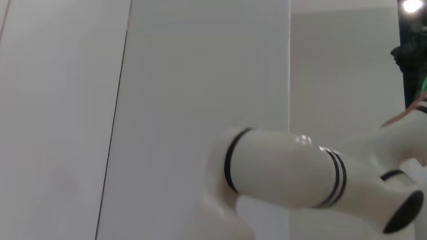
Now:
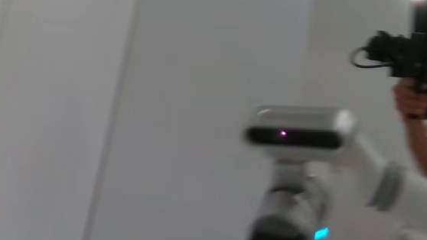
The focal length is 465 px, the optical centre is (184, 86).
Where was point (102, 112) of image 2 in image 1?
[96, 163]
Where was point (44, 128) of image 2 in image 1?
[38, 185]
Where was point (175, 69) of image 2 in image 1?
[164, 112]
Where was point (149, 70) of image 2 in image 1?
[139, 116]
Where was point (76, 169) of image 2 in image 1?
[75, 222]
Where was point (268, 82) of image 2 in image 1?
[255, 115]
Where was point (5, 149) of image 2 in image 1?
out of view
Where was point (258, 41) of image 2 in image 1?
[241, 76]
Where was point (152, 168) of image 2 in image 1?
[151, 213]
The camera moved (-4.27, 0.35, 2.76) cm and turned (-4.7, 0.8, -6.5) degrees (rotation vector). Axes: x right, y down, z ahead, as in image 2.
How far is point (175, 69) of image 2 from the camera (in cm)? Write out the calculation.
Match in image 1: (164, 112)
Lens distortion: small
With the camera's turn undone = (164, 112) rotated by (4.7, -0.8, 6.5) degrees = (157, 71)
Shift in x = 157 - 175 = -18 px
Pixels from centre = 157 - 184 = -27 px
Depth = (focal length * move right - pixels from centre * move ahead) / shift = (465 * (-4.27) - (-27) * 2.76) / (-18) = (-1985.55 - (-74.52)) / (-18) = -1911.03 / (-18) = 106.2 cm
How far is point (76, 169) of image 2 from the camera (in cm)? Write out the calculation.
Match in image 1: (75, 222)
Lens distortion: small
With the camera's turn undone = (75, 222) rotated by (4.7, -0.8, 6.5) degrees = (58, 169)
Shift in x = 58 - 76 = -18 px
Pixels from centre = 58 - 184 = -126 px
Depth = (focal length * move right - pixels from centre * move ahead) / shift = (465 * (-4.27) - (-126) * 2.76) / (-18) = (-1985.55 - (-347.76)) / (-18) = -1637.79 / (-18) = 91.0 cm
